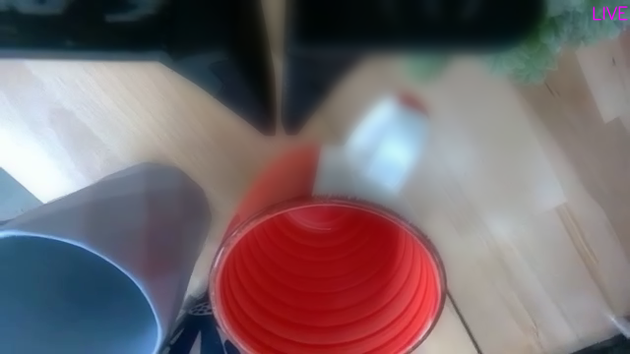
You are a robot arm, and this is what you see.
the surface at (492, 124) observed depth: 0.239 metres
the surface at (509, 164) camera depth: 0.250 metres
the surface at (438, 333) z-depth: 0.320 metres
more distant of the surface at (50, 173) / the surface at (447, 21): The surface at (50, 173)
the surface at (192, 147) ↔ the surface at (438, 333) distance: 0.295 metres
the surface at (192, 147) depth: 0.208 metres
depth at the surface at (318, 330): 0.146 metres
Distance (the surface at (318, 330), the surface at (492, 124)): 0.197 metres
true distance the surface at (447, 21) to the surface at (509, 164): 0.258 metres
